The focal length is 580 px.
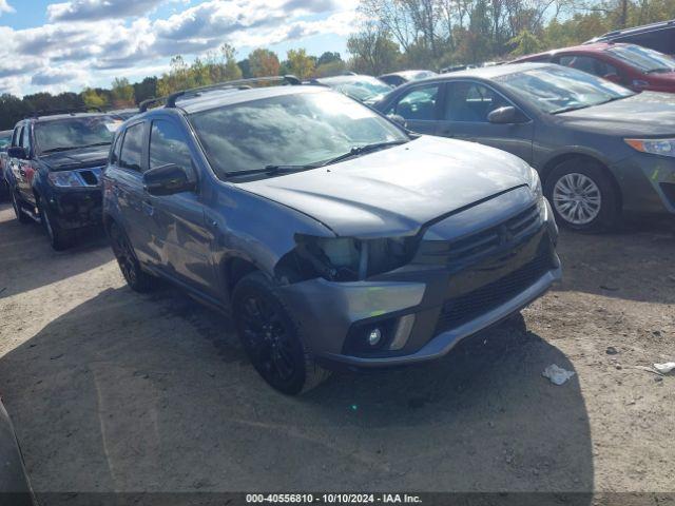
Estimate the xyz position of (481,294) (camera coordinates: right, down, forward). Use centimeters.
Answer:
(78, 23, 316)

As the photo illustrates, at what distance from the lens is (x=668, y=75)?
8023mm

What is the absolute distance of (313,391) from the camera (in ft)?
12.0

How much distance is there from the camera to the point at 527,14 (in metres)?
45.5

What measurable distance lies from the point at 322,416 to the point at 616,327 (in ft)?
6.79

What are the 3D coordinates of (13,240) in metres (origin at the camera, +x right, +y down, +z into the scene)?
(-5.56, -0.21, 9.95)

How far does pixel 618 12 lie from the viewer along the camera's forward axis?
29703 millimetres

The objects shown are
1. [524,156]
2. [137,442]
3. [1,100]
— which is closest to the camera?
[137,442]

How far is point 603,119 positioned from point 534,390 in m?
3.29

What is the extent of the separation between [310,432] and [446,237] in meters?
1.34

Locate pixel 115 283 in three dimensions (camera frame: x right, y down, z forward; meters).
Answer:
(-2.56, 0.35, 6.68)

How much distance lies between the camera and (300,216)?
123 inches

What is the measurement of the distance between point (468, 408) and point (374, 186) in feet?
4.51

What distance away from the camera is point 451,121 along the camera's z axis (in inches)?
265

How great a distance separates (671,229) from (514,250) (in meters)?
3.16

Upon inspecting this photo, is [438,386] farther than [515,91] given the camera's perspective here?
No

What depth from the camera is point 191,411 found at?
366 cm

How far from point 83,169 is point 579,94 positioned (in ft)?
21.6

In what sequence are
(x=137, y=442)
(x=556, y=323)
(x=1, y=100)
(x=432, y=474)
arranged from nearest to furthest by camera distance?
(x=432, y=474) < (x=137, y=442) < (x=556, y=323) < (x=1, y=100)

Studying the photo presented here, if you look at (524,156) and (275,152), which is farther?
(524,156)

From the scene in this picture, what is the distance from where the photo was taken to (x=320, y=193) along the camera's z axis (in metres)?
3.34

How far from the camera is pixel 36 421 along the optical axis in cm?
388

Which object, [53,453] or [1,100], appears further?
[1,100]
